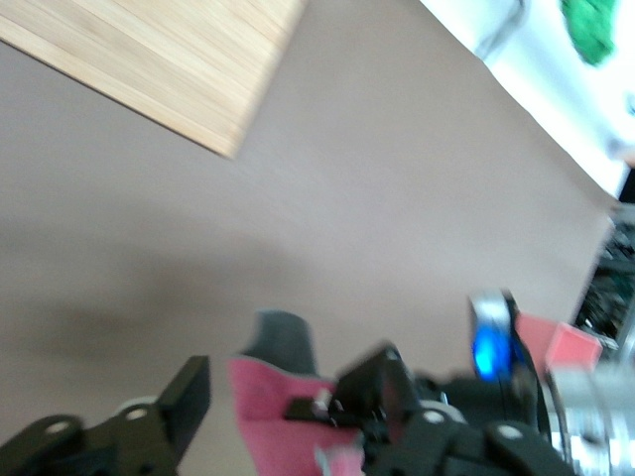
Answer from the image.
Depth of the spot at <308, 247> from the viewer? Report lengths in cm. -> 57.6 cm
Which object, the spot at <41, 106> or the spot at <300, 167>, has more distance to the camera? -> The spot at <300, 167>
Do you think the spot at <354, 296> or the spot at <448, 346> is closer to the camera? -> The spot at <354, 296>
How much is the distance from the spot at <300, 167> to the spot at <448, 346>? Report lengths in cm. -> 51.6 cm
